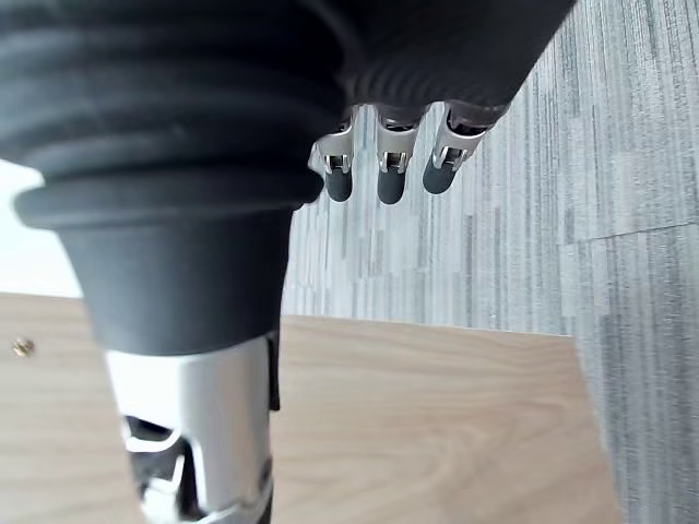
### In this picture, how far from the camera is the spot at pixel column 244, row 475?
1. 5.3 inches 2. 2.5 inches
2.

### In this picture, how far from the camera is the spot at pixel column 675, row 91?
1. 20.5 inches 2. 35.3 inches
1.

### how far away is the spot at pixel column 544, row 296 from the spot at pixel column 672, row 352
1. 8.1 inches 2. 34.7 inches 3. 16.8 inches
1.

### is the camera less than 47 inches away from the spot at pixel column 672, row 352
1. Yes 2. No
1.

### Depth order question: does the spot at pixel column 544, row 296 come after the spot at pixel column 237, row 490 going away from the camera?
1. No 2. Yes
2.

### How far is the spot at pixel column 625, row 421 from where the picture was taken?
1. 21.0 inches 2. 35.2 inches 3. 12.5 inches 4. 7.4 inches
1.

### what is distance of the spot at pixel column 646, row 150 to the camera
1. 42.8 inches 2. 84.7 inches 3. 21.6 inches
3.

